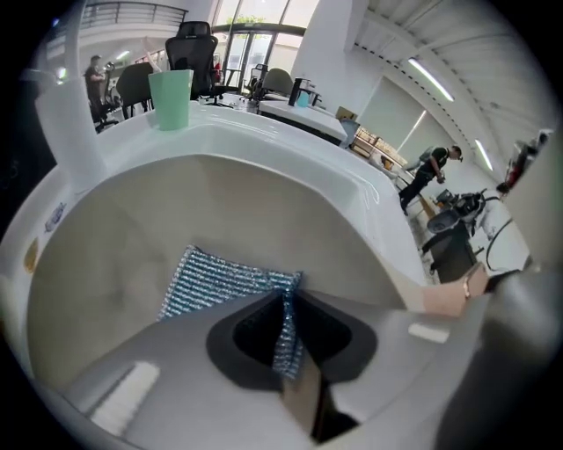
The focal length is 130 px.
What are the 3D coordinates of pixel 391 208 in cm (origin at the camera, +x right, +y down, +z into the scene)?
(15.5, -2.4, 16.4)

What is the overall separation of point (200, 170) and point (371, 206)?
0.705ft

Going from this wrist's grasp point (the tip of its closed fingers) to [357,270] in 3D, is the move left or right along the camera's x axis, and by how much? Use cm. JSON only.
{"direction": "right", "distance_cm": 4.0}

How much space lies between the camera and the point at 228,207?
124 mm

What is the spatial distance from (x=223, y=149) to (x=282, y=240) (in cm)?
19.1

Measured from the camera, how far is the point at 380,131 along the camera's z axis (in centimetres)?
313.7

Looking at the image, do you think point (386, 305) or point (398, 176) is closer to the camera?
point (386, 305)

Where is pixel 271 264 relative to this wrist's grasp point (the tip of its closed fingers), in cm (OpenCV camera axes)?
(-2.2, -1.4, 1.7)

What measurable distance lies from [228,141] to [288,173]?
0.118 metres

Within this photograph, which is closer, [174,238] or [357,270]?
[357,270]

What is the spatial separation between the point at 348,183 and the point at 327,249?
0.150 metres

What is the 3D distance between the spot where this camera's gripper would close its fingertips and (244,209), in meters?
0.083

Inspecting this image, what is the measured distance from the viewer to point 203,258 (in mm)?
133

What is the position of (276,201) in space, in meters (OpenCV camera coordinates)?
(-0.007, -0.020, 0.111)

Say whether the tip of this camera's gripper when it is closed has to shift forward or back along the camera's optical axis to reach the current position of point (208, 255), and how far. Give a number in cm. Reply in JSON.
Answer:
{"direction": "forward", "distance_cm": 2.7}

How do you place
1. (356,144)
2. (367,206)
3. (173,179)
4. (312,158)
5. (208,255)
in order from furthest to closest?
(356,144)
(312,158)
(367,206)
(208,255)
(173,179)

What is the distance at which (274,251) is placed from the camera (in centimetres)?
12.3

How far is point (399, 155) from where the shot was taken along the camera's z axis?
333.6 cm

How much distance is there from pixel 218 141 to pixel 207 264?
0.658 feet

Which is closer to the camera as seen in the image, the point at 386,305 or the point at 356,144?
the point at 386,305

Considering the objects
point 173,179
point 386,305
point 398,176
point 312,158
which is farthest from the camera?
point 398,176

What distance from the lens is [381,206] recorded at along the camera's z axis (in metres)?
0.166

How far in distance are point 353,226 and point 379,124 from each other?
5136 mm

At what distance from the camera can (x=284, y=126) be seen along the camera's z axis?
0.216m

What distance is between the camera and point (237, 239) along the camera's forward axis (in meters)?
0.131

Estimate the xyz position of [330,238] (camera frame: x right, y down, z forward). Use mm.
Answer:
(33, 10, 94)

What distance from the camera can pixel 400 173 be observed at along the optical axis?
120.99 inches
